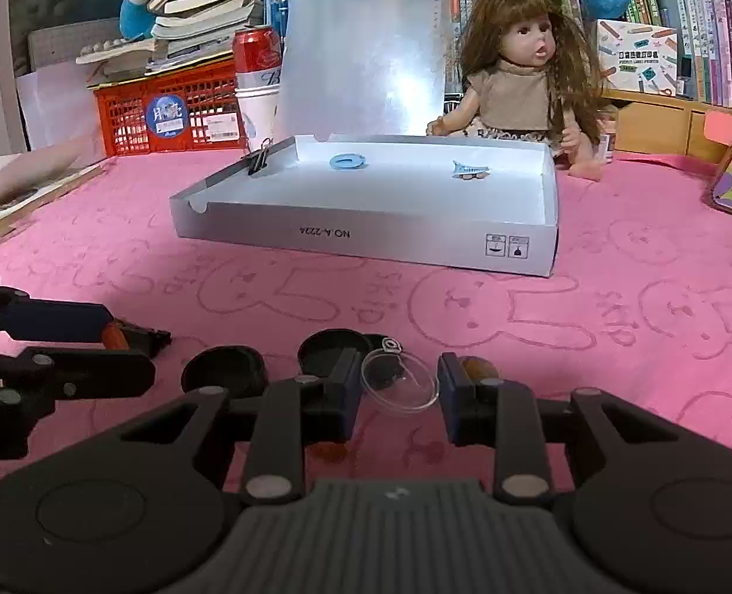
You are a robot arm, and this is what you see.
[request] Report the depth value at pixel (360, 320). Measure in centimeters.
[reply] 23.9 cm.
[request] Could you estimate how far pixel (142, 59) is from the camera? Measure in centimeters.
[reply] 61.0 cm.
[request] Tell me: pixel (272, 533) or pixel (542, 96), which is nearer the camera?
[reply] Pixel (272, 533).
[request] How far does the camera sit from pixel (123, 113)? Measure in centimeters.
[reply] 69.1 cm.
[request] Find which of pixel (196, 222) and pixel (285, 77) lies farther from the camera.
[reply] Pixel (285, 77).
